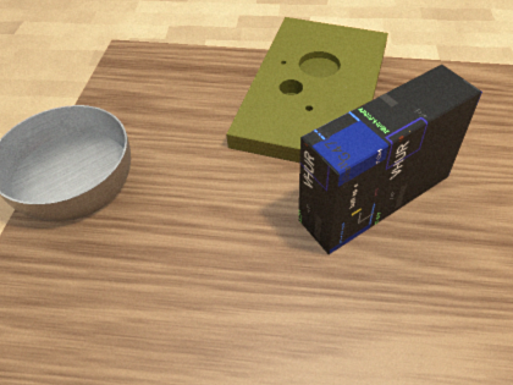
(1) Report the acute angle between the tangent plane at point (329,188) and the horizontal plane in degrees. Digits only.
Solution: 90
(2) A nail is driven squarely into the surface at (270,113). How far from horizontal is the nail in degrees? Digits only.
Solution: 90
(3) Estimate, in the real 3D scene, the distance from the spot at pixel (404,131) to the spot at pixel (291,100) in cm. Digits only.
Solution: 11
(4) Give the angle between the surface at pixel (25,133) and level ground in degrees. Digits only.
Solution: 85
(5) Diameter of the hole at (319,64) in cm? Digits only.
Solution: 3
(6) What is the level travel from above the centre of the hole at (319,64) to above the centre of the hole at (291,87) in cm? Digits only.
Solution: 3
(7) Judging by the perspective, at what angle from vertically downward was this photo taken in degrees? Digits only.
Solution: 37
